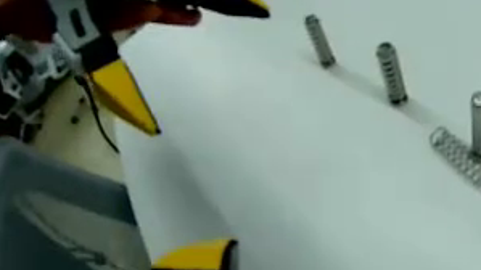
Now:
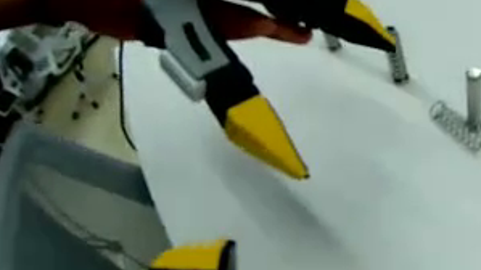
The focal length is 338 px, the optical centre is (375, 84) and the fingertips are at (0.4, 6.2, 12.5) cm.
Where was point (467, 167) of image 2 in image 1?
[470, 199]
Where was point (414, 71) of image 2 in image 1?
[412, 91]
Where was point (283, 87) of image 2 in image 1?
[277, 106]
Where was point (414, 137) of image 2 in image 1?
[412, 161]
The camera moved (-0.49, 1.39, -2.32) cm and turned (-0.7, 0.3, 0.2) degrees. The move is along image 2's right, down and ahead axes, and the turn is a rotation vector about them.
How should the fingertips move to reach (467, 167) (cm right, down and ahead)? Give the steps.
In image 1: (470, 199)
Lens distortion: too large to triangulate
Estimated depth ≈ 23.3 cm
Right of the camera ≈ 6.6 cm
Down from the camera ≈ 6.0 cm
Offset = (right, down, depth) - fingertips = (6.6, 6.0, 23.3) - (0.4, 6.2, 12.5) = (6.2, -0.2, 10.8) cm
Would closing now pinch that exact spot? no
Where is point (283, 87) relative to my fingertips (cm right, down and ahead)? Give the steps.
In image 1: (277, 106)
Lens distortion: small
Corrected for the turn = (277, 106) rotated by (0.7, -0.3, -0.2) degrees = (275, 102)
Disparity in y = 102 - 87 = 15 px
Pixels from centre = 102 - 84 = 18 px
Depth = (focal length × move down - pixels from centre × move ahead) / disparity = (338 × 1.39 - 18 × (-2.32)) / 15 = (469.82 - (-41.76)) / 15 = 511.58 / 15 = 34.1 cm
Right of the camera = (x - centre x) × depth / focal length = (283 - 375) × 34.1 / 338 = -9.3 cm
Down from the camera = (y - centre y) × depth / focal length = (87 - 84) × 34.1 / 338 = 0.3 cm
Offset = (right, down, depth) - fingertips = (-9.3, 0.3, 34.1) - (0.4, 6.2, 12.5) = (-9.7, -5.9, 21.6) cm
Would closing now pinch that exact spot? no
